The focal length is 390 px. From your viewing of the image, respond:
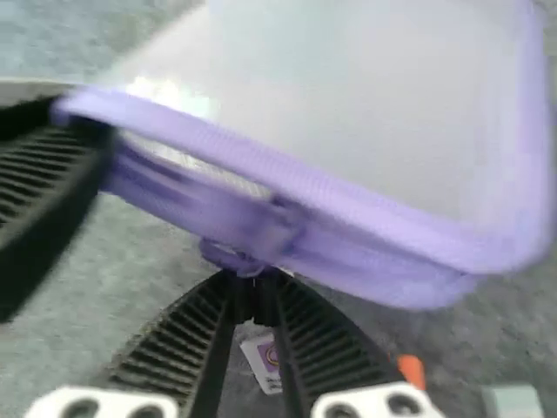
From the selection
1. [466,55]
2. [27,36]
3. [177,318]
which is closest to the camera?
[177,318]

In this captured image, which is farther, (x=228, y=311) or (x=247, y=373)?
(x=247, y=373)

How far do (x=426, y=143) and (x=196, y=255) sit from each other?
0.120 m

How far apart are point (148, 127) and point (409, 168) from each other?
0.113 metres

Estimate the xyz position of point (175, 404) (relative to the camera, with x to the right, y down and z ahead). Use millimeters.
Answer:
(-21, 37, 74)

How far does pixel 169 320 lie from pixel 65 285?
13.3 cm

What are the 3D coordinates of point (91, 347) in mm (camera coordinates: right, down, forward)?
(-92, 65, 185)

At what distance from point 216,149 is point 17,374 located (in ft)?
0.569

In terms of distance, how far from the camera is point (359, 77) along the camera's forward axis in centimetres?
18.7

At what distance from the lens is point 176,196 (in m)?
0.103

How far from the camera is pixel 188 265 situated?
195mm

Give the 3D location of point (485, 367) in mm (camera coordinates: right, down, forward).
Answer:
(84, 67, 166)

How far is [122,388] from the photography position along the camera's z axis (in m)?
0.077

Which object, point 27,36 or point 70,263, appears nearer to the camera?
point 70,263

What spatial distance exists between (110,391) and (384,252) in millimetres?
67

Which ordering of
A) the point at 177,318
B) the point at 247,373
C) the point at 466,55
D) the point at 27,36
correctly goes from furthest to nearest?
1. the point at 27,36
2. the point at 466,55
3. the point at 247,373
4. the point at 177,318

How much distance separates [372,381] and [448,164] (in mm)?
111

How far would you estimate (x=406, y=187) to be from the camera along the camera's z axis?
6.42 inches

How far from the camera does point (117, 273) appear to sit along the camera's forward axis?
197 mm

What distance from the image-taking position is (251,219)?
0.098 m

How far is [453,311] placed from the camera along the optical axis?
175 mm

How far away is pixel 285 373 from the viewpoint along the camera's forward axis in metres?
0.089
